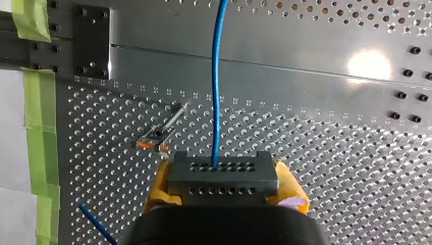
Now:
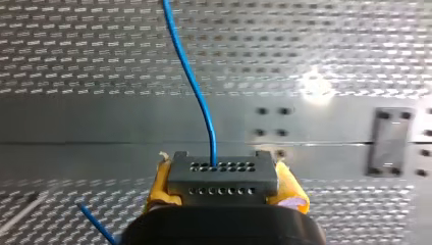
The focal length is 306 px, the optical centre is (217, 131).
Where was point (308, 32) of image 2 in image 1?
out of view
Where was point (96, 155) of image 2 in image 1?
[240, 74]
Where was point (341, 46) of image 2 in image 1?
out of view
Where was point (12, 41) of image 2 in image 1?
out of view
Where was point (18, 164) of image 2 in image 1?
[168, 73]
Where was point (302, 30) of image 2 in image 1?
out of view
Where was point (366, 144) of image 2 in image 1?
out of view
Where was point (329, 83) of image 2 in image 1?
out of view
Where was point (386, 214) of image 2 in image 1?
out of view
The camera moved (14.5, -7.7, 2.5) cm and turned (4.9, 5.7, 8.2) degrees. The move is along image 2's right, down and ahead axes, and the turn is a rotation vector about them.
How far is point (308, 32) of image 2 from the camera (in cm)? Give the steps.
In image 1: out of view, so can't triangulate
Depth by eye ≈ 39.9 cm
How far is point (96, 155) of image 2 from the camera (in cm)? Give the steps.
In image 1: (240, 74)
Lens distortion: small
Without the rotation = (240, 74) rotated by (-4.9, -5.7, -8.2) degrees = (203, 100)
Disparity in x = 203 - 96 = 107 px
Pixels from centre = 203 - 217 = -14 px
Depth = (focal length * move right - pixels from centre * move ahead) / disparity = (306 * 14.5 - (-14) * 2.5) / 107 = (4437 - (-35)) / 107 = 4472 / 107 = 41.8 cm
